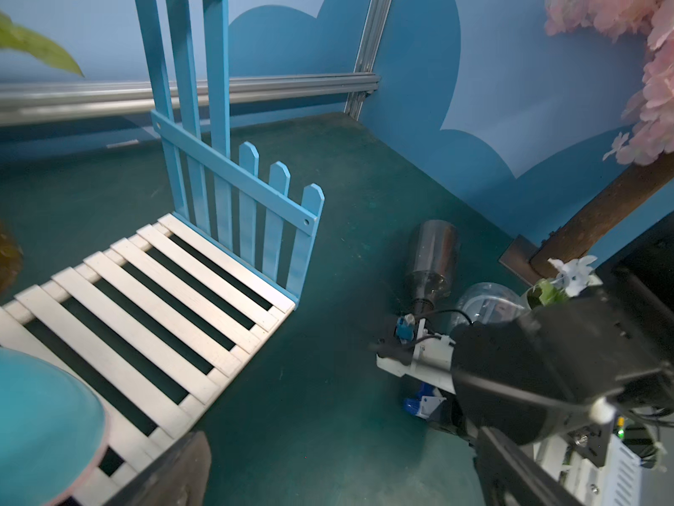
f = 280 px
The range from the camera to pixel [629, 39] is 41.8 cm.
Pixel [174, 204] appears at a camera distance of 36.3 cm.
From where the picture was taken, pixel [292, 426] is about 27.3 cm away.
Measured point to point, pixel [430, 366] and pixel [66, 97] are 52.9 cm apart.
